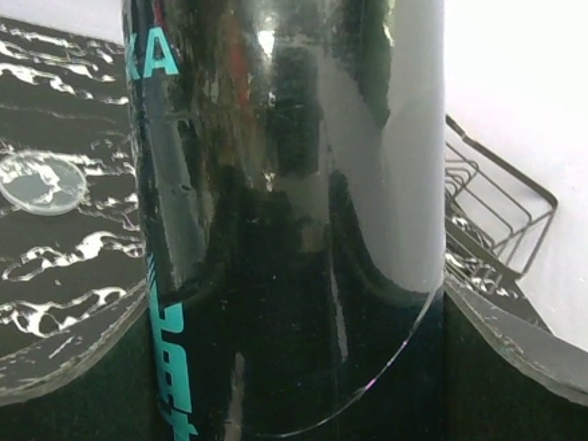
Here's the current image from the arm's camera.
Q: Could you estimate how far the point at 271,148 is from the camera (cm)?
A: 8.9 cm
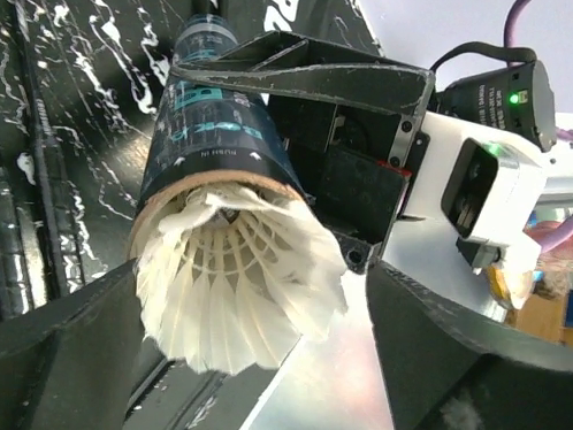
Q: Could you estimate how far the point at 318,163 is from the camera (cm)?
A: 27.1 cm
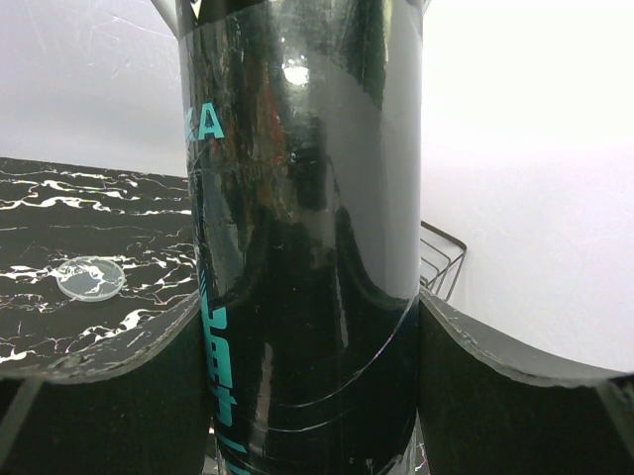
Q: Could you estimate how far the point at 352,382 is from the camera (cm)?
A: 9.9 cm
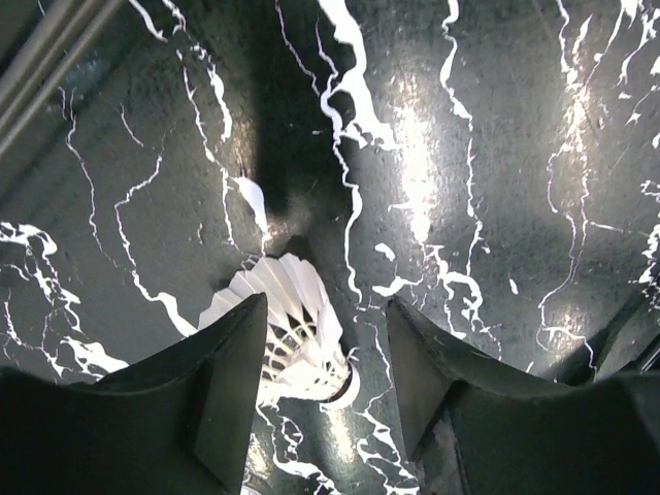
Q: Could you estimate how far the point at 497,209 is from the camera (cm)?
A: 18.1 cm
